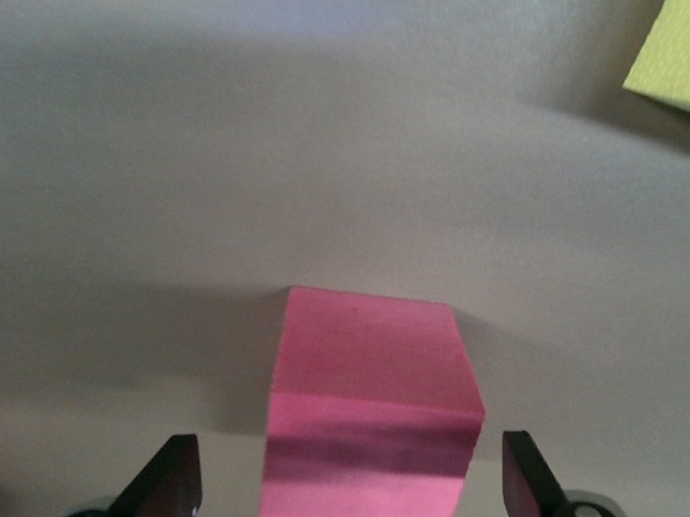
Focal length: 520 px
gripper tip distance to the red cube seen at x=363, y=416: 0.031 meters
